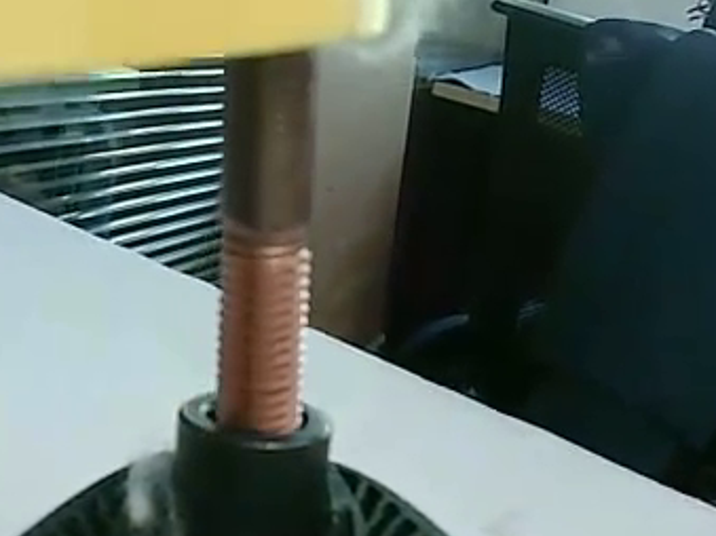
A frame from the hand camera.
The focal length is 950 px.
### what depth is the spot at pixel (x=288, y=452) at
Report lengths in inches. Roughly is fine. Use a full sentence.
The spot at pixel (x=288, y=452) is at a depth of 4 inches.

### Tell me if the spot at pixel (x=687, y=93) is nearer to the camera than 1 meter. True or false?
true

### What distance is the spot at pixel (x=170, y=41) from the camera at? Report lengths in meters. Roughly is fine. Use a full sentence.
The range from the camera to the spot at pixel (x=170, y=41) is 0.07 meters.

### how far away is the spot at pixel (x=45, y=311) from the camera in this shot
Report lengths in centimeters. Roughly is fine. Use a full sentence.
The estimated depth of the spot at pixel (x=45, y=311) from the camera is 49 centimeters.

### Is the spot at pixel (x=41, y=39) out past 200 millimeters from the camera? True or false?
false

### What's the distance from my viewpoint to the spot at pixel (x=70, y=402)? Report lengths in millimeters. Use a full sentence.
Along the camera's viewing axis, the spot at pixel (x=70, y=402) is 409 millimeters out.

